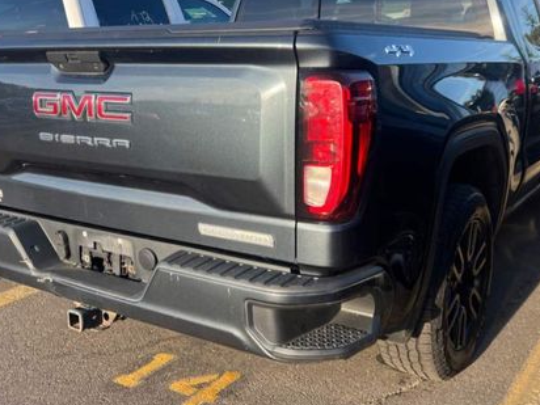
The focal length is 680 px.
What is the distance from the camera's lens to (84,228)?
2729 millimetres

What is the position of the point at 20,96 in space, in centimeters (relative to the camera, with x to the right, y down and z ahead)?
(-104, -44, 278)

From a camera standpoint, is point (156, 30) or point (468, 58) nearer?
point (156, 30)

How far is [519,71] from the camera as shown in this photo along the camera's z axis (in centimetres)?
358

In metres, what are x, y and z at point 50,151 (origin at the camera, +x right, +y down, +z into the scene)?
(-0.89, -0.21, 2.73)

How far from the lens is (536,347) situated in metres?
3.37

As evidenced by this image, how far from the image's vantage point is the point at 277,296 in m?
2.13

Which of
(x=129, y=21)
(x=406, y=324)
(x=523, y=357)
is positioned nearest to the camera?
(x=406, y=324)

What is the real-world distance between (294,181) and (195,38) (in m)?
0.59

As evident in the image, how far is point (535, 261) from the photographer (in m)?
4.59

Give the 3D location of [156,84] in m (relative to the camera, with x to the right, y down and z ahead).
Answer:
(-0.40, -0.42, 2.36)

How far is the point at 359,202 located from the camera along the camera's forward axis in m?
2.19

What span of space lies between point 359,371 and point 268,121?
1493 millimetres

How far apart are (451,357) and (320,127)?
1417 mm

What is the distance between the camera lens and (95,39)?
2508 mm

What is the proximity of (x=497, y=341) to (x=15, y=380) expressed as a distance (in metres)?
2.33

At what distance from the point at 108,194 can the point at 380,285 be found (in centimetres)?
109

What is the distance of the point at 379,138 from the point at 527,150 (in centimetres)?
200

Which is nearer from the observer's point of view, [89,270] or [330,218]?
[330,218]

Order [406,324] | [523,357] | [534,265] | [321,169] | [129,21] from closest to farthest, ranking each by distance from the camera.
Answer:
[321,169] < [406,324] < [523,357] < [534,265] < [129,21]

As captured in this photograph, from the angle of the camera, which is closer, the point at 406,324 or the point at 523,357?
the point at 406,324

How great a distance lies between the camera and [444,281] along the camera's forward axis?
9.01ft

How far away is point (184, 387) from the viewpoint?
301cm
